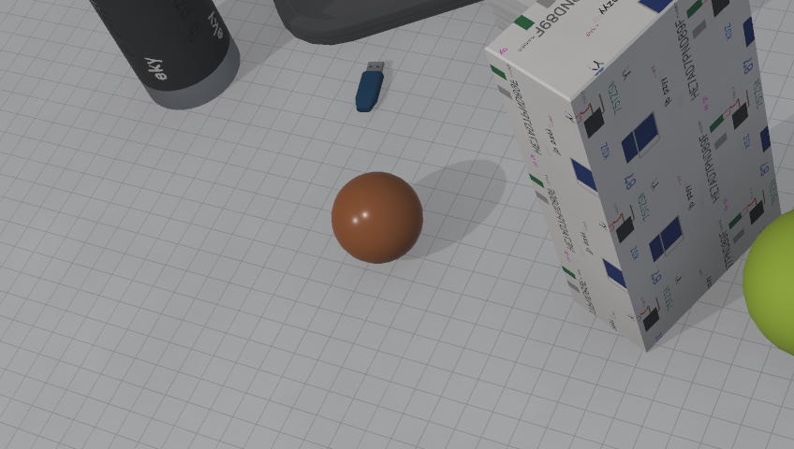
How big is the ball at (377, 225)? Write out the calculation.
Actual span ≈ 3.9 cm
Opposite edges: (377, 171), (377, 263)
Span in the image = 263 − 171 = 92 px
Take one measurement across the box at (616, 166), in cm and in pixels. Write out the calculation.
Actual span ≈ 9.2 cm
Opposite edges: (536, 195), (765, 114)
Span in the image = √((765 − 536)² + (195 − 114)²) = 243 px
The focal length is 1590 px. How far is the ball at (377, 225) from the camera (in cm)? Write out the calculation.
Depth = focal length × actual span / span in the image = 1590 × 3.9 / 92 = 67.4 cm
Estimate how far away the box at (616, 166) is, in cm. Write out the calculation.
Depth = focal length × actual span / span in the image = 1590 × 9.2 / 243 = 60.2 cm
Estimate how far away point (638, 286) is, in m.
0.603
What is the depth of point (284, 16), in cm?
78.9
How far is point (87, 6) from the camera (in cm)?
85.0
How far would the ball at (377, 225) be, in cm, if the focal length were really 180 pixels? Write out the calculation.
Depth = focal length × actual span / span in the image = 180 × 3.9 / 92 = 7.6 cm
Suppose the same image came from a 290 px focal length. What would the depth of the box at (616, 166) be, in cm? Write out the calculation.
Depth = focal length × actual span / span in the image = 290 × 9.2 / 243 = 11.0 cm
